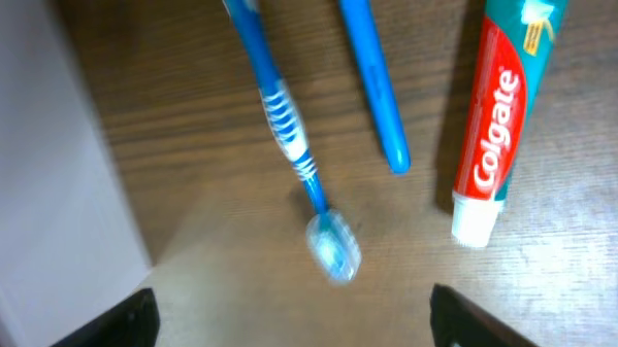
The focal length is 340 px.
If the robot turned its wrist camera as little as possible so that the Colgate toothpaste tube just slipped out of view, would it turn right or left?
left

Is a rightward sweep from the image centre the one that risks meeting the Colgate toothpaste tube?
yes

